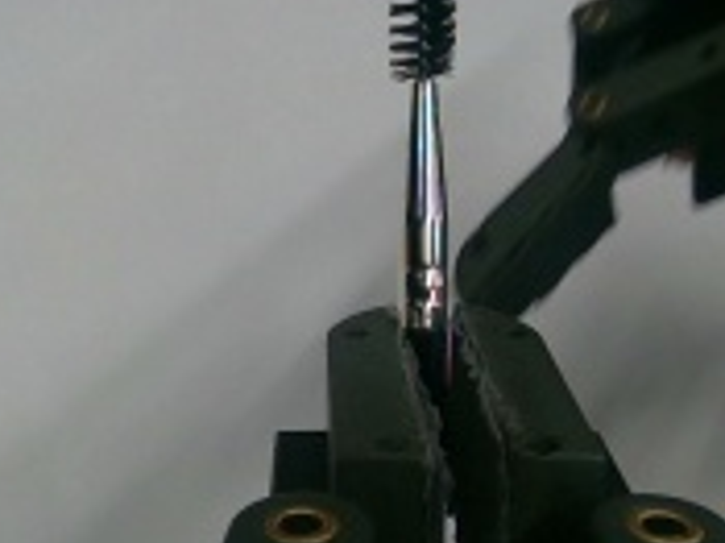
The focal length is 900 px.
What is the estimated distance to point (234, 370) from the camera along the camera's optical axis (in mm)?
243

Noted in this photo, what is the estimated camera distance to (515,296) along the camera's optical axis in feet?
0.582

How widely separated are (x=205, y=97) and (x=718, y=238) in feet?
0.643

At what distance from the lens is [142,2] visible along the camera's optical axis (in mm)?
357

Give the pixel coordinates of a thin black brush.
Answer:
[424, 80]

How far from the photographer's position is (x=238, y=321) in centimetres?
25.6

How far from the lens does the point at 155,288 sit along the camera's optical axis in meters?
0.257

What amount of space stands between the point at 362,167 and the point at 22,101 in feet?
0.380

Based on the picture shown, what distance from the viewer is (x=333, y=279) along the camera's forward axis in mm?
277

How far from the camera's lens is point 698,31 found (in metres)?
0.184

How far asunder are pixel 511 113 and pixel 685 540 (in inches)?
12.06

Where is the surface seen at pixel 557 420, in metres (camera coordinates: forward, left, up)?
(0.084, -0.018, -0.014)

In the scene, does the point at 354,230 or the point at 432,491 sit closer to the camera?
the point at 432,491

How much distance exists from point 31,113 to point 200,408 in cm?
12.7

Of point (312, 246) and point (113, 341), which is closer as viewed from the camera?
point (113, 341)

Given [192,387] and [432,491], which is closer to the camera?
[432,491]

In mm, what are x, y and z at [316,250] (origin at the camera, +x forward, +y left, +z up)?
(284, 14, 6)

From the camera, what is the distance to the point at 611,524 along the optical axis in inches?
2.81
